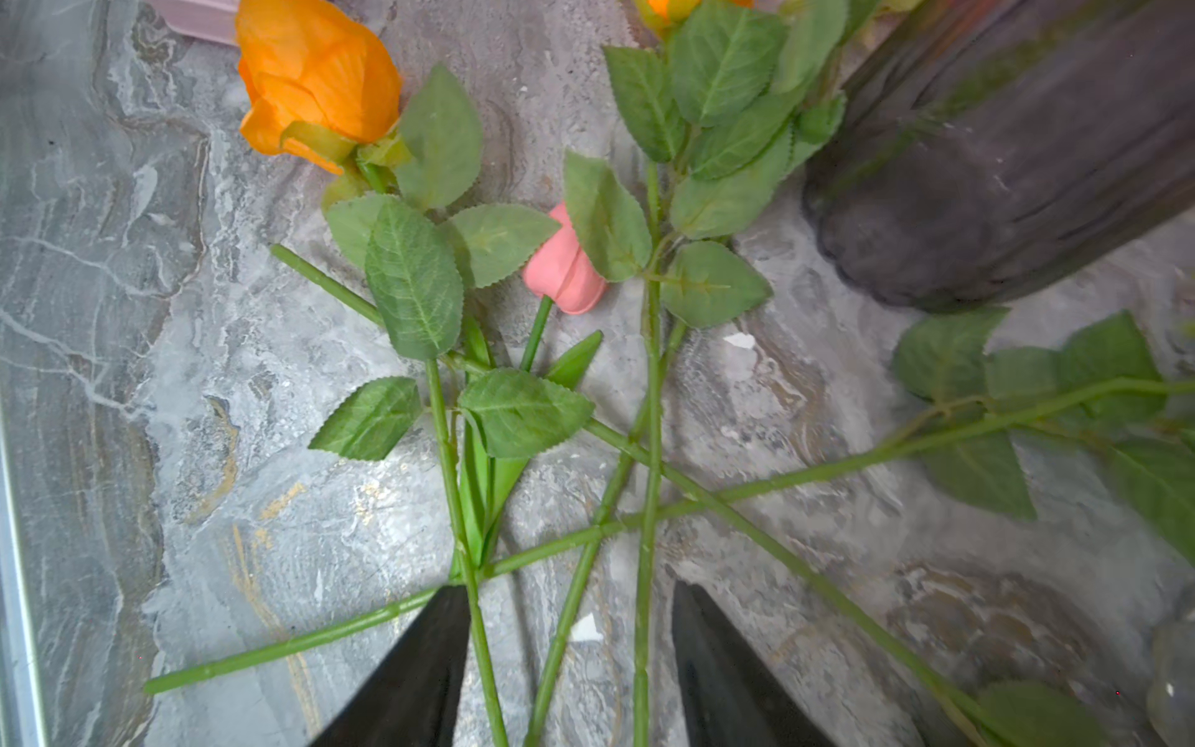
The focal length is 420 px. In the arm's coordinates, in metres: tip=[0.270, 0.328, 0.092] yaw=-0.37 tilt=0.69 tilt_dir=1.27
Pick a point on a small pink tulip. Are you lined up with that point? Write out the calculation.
Small pink tulip: pixel (562, 276)
Going straight down, the gripper lands at: (585, 548)
Error right in the image ≈ -0.008 m
Error up in the image ≈ 0.096 m
Image right, in the arm's axes = (cos(yaw), sin(yaw)) = (cos(-0.37), sin(-0.37)) = (0.932, -0.362)
Image up, in the arm's axes = (-sin(yaw), cos(yaw)) = (0.362, 0.932)
Move = error right · image right + error up · image up = -0.008 · (0.932, -0.362) + 0.096 · (0.362, 0.932) = (0.027, 0.092) m
New position = tip + move = (0.270, 0.328) + (0.027, 0.092) = (0.297, 0.420) m
Length of the move = √(0.027² + 0.092²) = 0.096 m
Lined up (within 0.02 m)? 0.096 ≥ 0.02, so no
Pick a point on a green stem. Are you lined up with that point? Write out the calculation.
Green stem: pixel (429, 366)
Going straight down, the gripper lands at: (585, 548)
Error right in the image ≈ -0.062 m
Error up in the image ≈ 0.065 m
Image right, in the arm's axes = (cos(yaw), sin(yaw)) = (cos(-0.37), sin(-0.37)) = (0.932, -0.362)
Image up, in the arm's axes = (-sin(yaw), cos(yaw)) = (0.362, 0.932)
Move = error right · image right + error up · image up = -0.062 · (0.932, -0.362) + 0.065 · (0.362, 0.932) = (-0.034, 0.083) m
New position = tip + move = (0.270, 0.328) + (-0.034, 0.083) = (0.236, 0.411) m
Length of the move = √((-0.034)² + 0.083²) = 0.090 m
Lined up (within 0.02 m)? 0.090 ≥ 0.02, so no
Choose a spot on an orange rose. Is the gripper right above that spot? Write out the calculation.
Orange rose: pixel (317, 68)
Going straight down, the gripper lands at: (585, 548)
Error right in the image ≈ -0.102 m
Error up in the image ≈ 0.169 m
Image right, in the arm's axes = (cos(yaw), sin(yaw)) = (cos(-0.37), sin(-0.37)) = (0.932, -0.362)
Image up, in the arm's axes = (-sin(yaw), cos(yaw)) = (0.362, 0.932)
Move = error right · image right + error up · image up = -0.102 · (0.932, -0.362) + 0.169 · (0.362, 0.932) = (-0.034, 0.194) m
New position = tip + move = (0.270, 0.328) + (-0.034, 0.194) = (0.236, 0.522) m
Length of the move = √((-0.034)² + 0.194²) = 0.197 m
Lined up (within 0.02 m)? 0.197 ≥ 0.02, so no
